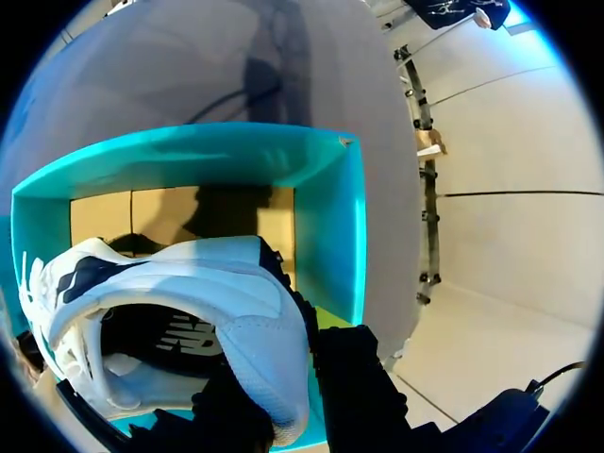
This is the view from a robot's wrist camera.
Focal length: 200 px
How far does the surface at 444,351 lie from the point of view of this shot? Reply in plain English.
Depth: 0.960 m.
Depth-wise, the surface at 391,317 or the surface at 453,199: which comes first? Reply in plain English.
That's the surface at 391,317.
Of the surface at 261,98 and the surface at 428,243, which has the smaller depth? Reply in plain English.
Going with the surface at 261,98.
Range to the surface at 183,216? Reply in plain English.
0.206 m or so.
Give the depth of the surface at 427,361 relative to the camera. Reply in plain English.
The camera is 1.041 m from the surface at 427,361.
